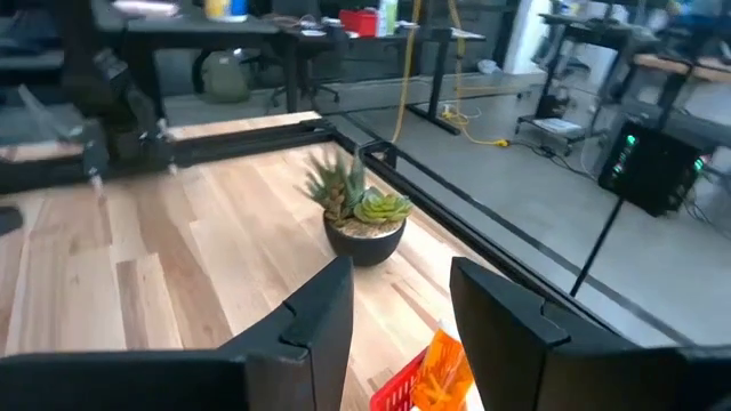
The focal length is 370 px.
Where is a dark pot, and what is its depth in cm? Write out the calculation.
Location: (369, 250)
Edge pixels: (329, 240), (397, 244)
Size in the image = √((397 − 329)² + (244 − 240)²) = 68 px
Physical size ≈ 8.2 cm
Depth = focal length × physical size / size in the image = 370 × 8.2 / 68 = 44.6 cm
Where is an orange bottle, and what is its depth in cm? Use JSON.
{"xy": [446, 380], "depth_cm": 27.3}
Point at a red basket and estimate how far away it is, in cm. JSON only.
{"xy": [400, 386], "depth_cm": 27.8}
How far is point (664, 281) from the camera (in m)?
1.818
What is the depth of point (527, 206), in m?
2.332
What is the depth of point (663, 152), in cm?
226.2
